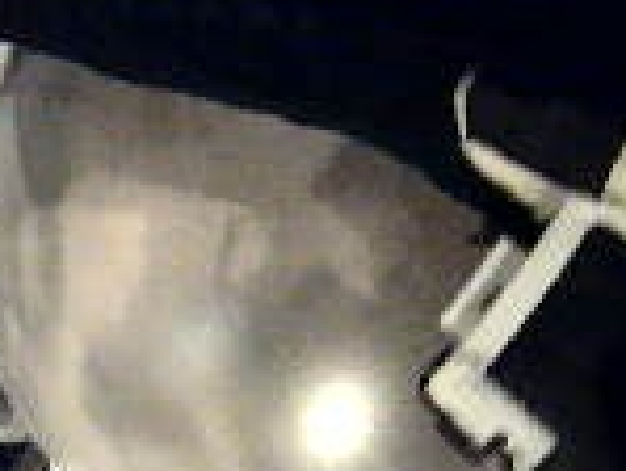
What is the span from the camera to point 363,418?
89 millimetres

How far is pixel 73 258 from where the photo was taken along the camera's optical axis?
14.1cm

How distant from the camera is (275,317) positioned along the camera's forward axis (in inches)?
3.94

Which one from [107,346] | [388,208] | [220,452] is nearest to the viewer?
[388,208]

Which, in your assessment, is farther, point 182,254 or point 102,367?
point 102,367

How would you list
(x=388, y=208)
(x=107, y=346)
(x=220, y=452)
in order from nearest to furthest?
(x=388, y=208)
(x=220, y=452)
(x=107, y=346)

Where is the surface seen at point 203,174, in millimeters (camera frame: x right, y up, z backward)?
(-38, 22, -111)

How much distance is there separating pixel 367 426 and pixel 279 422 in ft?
0.106

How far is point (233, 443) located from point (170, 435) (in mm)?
36

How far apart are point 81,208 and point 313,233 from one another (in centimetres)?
12.1

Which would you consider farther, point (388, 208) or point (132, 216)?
point (132, 216)

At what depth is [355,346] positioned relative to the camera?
89 millimetres

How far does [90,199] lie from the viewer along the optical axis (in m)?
0.136

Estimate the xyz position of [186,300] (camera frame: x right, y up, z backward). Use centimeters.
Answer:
(-4.7, -2.3, -11.3)

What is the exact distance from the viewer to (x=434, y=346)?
3.23 inches

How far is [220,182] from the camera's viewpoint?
0.108m

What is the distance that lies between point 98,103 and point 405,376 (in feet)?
0.583

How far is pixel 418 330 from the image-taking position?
8.3 centimetres

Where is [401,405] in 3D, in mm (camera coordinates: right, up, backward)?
(26, -52, -85)

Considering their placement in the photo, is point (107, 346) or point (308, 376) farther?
point (107, 346)

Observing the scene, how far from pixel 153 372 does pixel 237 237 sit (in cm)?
7.2

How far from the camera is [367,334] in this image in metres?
0.087

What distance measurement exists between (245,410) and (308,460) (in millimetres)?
30
